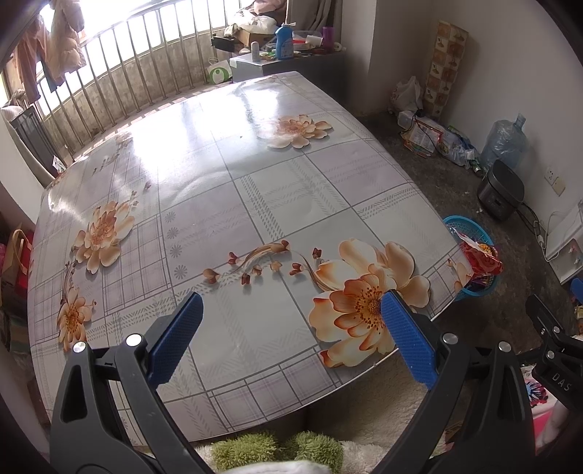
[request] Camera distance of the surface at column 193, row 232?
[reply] Around 8.7 inches
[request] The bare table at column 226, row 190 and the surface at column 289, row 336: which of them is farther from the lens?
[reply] The bare table at column 226, row 190
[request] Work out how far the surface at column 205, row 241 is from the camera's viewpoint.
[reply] Around 8.4 inches
